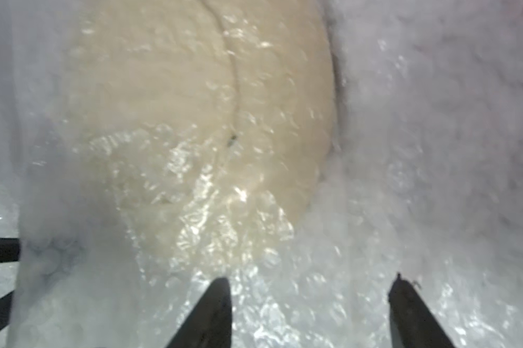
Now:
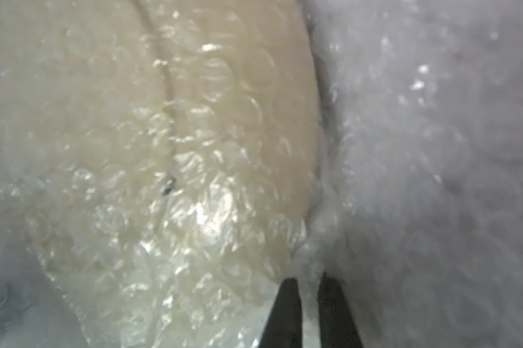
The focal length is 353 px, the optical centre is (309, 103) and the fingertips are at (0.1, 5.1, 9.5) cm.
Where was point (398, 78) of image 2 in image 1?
[387, 64]
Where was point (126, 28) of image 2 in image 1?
[205, 29]
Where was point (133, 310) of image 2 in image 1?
[186, 236]
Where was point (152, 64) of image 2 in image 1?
[223, 53]
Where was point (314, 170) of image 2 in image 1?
[328, 132]
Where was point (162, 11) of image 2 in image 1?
[234, 19]
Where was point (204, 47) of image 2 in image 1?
[262, 44]
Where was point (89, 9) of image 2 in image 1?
[175, 15]
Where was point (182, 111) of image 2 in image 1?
[243, 85]
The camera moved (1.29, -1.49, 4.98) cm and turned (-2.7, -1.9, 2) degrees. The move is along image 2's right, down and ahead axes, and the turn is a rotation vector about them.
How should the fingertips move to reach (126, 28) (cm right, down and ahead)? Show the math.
In image 1: (205, 29)
Lens distortion: small
Without the rotation = (205, 29) rotated by (2.7, 1.9, -2) degrees = (214, 16)
Parallax in x = 214 − 126 = 88 px
Pixels from centre = 214 − 309 = -95 px
Depth = (focal length × move right − pixels from centre × move ahead) ÷ parallax = (353 × 1.29 − (-95) × 4.98) ÷ 88 = (455.37 − (-473.1)) ÷ 88 = 928.47 ÷ 88 = 10.6 cm
Right of the camera = (x − centre x) × depth ÷ focal length = (126 − 309) × 10.6 ÷ 353 = -5.5 cm
Down from the camera = (y − centre y) × depth ÷ focal length = (28 − 103) × 10.6 ÷ 353 = -2.3 cm
From the fingertips = (right, down, depth) − fingertips = (-5.5, -2.3, 10.6) − (0.1, 5.1, 9.5) = (-5.6, -7.4, 1.1) cm
Between the fingers? no
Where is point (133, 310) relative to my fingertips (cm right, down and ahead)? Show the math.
In image 1: (186, 236)
Lens distortion: small
Without the rotation = (186, 236) rotated by (2.7, 1.9, -2) degrees = (205, 220)
Parallax in y = 220 − 310 = -90 px
Pixels from centre = 220 − 103 = 117 px
Depth = (focal length × move down − pixels from centre × move ahead) ÷ parallax = (353 × (-1.49) − 117 × 4.98) ÷ (-90) = (-525.97 − 582.66) ÷ (-90) = -1108.63 ÷ (-90) = 12.3 cm
Right of the camera ≈ -6.2 cm
Down from the camera ≈ 6.8 cm
From the fingertips = (right, down, depth) − fingertips = (-6.2, 6.8, 12.3) − (0.1, 5.1, 9.5) = (-6.3, 1.7, 2.8) cm
Between the fingers? no
